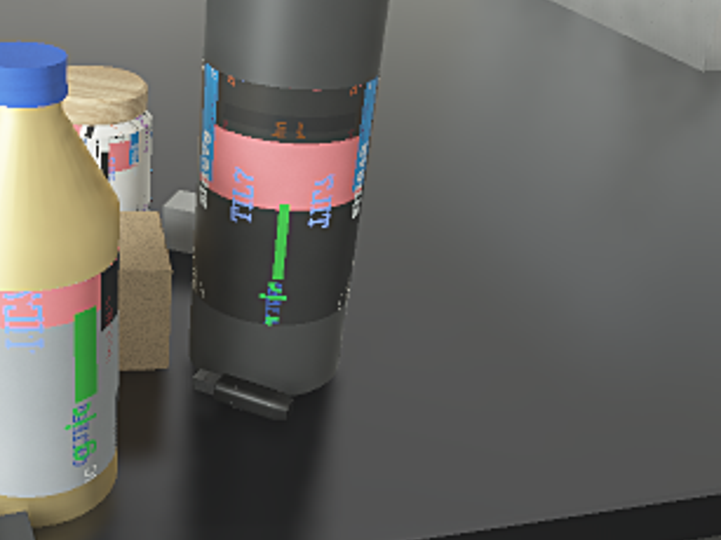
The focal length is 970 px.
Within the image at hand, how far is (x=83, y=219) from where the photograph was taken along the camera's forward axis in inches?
12.30

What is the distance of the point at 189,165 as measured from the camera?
2.240 feet

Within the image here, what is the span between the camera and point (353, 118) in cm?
40.0

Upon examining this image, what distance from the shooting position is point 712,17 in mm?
1048

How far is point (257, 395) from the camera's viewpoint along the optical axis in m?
0.434

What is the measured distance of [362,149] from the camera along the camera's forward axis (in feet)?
1.367

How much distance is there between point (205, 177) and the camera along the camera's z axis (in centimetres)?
41.7
